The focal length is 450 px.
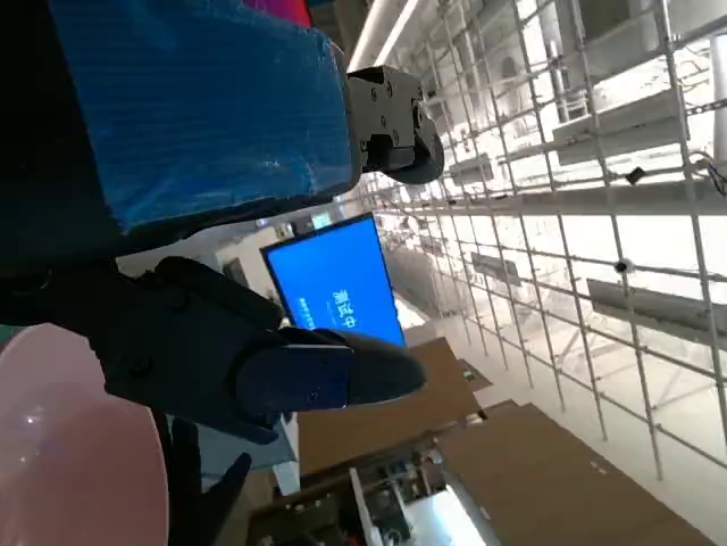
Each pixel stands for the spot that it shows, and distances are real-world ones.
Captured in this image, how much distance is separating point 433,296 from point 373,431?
283.5 centimetres

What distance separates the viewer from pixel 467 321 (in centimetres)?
573.8

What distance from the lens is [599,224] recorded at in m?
3.34

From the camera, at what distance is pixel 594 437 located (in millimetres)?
3640

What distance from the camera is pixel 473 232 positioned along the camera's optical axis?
5.11 metres

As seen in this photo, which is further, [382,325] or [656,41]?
[656,41]

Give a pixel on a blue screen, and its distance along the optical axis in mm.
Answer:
(335, 286), 1428 mm

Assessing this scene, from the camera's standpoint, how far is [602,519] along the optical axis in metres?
2.73

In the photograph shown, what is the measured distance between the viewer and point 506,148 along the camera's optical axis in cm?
406.2

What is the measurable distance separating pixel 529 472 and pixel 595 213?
192.6cm

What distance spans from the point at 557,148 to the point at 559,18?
900 millimetres

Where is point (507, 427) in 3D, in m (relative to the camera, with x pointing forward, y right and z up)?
(3.512, 1.149, -1.195)

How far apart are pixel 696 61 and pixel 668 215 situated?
0.83 metres

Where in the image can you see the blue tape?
(206, 102)

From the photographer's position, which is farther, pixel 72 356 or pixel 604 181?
pixel 604 181

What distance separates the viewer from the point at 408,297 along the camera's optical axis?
652.1 centimetres

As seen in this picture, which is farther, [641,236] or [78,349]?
[641,236]

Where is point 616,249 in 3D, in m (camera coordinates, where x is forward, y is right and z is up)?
(3.246, 1.866, 0.193)

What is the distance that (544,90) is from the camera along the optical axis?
345.8 centimetres
